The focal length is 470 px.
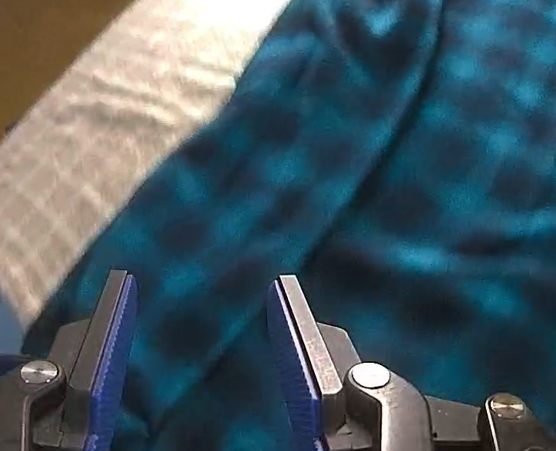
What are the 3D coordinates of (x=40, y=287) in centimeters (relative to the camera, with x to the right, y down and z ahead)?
(-21.7, 6.3, 39.7)

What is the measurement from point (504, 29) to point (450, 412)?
402mm

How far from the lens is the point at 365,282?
30.6cm

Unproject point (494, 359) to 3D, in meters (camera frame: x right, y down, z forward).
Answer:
(0.131, 0.082, 0.255)

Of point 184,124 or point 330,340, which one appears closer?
point 330,340

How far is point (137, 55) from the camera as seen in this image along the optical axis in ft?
1.729

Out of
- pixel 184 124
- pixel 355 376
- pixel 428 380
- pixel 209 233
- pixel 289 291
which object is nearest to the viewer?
pixel 355 376

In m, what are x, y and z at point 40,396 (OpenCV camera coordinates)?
(-0.040, 0.031, 0.071)

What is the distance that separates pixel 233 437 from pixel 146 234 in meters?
0.170

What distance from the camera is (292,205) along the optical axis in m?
0.344

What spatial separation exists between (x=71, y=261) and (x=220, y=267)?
165mm

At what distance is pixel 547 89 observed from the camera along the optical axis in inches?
13.07

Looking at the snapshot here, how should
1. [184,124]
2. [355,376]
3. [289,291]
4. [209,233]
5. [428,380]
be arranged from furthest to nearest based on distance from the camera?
[184,124]
[209,233]
[428,380]
[289,291]
[355,376]

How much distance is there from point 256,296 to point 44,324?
18.4 centimetres

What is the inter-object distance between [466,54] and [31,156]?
0.480 metres

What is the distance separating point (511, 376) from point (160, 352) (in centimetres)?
22.6

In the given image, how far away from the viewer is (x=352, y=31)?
1.288 ft

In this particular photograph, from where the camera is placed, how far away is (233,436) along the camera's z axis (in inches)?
10.72

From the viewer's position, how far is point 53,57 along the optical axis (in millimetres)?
1164

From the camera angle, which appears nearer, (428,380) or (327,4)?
(428,380)

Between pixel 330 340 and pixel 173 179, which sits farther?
pixel 173 179

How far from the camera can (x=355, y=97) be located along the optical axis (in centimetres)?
37.3

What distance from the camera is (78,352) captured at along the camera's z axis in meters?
0.086
